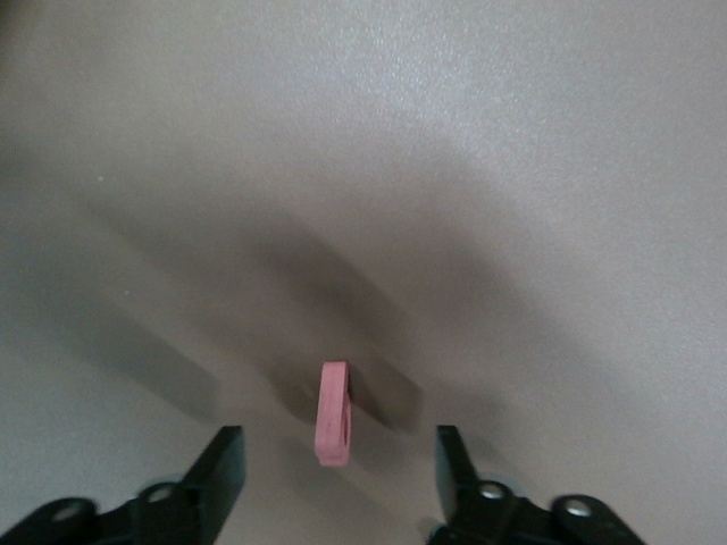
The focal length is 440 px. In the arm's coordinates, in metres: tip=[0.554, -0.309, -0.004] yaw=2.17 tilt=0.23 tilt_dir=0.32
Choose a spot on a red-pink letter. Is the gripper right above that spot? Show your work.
Red-pink letter: pixel (334, 414)
Spot straight below the gripper: (339, 443)
Error right in the picture ≈ 0.001 m
Error up in the picture ≈ 0.023 m
Picture right, in the arm's axes = (cos(yaw), sin(yaw)) = (cos(2.17), sin(2.17)) = (-0.564, 0.826)
Picture up, in the arm's axes = (-sin(yaw), cos(yaw)) = (-0.826, -0.564)
Move = error right × picture right + error up × picture up = 0.001 × (-0.564, 0.826) + 0.023 × (-0.826, -0.564) = (-0.020, -0.012) m
New position = tip + move = (0.554, -0.309) + (-0.020, -0.012) = (0.534, -0.321) m
Distance to move = √((-0.020)² + (-0.012)²) = 0.023 m
Lined up (within 0.02 m)? 0.023 ≥ 0.02, so no
